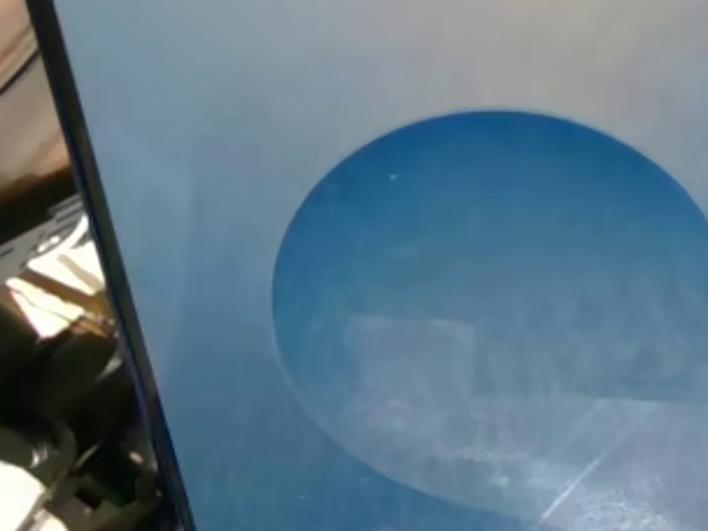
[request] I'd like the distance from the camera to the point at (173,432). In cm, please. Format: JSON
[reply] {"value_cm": 8.8}
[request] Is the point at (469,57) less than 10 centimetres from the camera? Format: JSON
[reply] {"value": true}
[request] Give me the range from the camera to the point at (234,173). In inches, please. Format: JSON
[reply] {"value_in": 2.9}
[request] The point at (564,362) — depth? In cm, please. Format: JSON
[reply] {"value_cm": 7.5}
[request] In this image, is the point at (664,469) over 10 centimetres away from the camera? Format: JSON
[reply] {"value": false}
